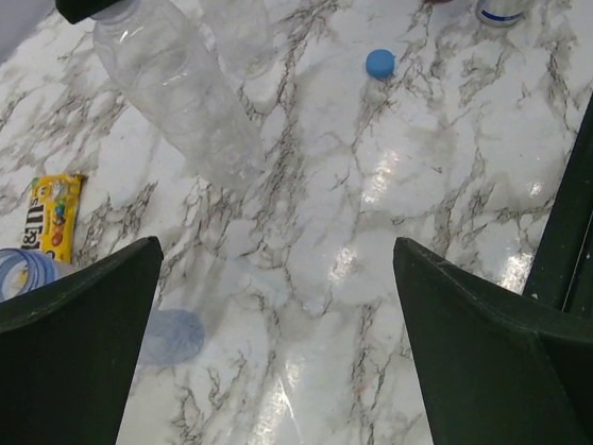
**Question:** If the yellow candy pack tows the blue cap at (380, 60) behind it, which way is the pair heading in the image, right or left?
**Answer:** left

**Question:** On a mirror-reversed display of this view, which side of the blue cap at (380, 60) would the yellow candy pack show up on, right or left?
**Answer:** right

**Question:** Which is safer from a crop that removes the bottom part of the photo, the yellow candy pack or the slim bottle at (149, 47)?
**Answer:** the slim bottle

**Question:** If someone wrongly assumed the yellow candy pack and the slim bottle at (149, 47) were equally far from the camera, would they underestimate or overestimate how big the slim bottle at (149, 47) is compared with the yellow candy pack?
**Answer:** overestimate

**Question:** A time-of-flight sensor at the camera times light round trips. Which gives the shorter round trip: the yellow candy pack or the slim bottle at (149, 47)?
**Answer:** the slim bottle

